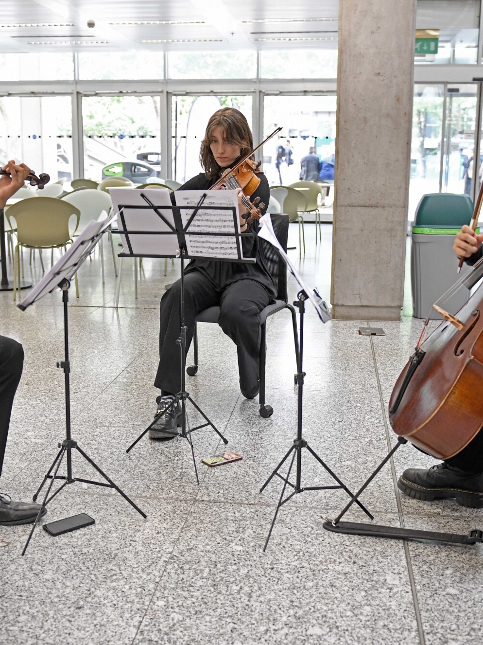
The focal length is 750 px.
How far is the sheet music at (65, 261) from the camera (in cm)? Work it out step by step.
Opposite edges: (104, 220), (23, 311)
True size ~ 35.2 cm
Size in pixels = sqrt((104 - 23)**2 + (311 - 220)**2) = 122 px
Distance = focal length * true size / size in pixels = 750 * 35.2 / 122 = 216.4 cm
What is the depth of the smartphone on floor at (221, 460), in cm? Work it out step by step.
Opposite edges: (203, 463), (239, 454)
True size ~ 14.0 cm
Size in pixels = sqrt((239 - 203)**2 + (463 - 454)**2) = 37 px
Distance = focal length * true size / size in pixels = 750 * 14.0 / 37 = 283.8 cm
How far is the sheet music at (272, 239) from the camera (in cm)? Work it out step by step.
Opposite edges: (260, 218), (325, 322)
True size ~ 36.1 cm
Size in pixels = sqrt((325 - 260)**2 + (322 - 218)**2) = 123 px
Distance = focal length * true size / size in pixels = 750 * 36.1 / 123 = 220.1 cm
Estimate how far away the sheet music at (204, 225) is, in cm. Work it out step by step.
Opposite edges: (175, 205), (238, 205)
True size ~ 22.3 cm
Size in pixels = 238 - 175 = 63 px
Distance = focal length * true size / size in pixels = 750 * 22.3 / 63 = 265.5 cm
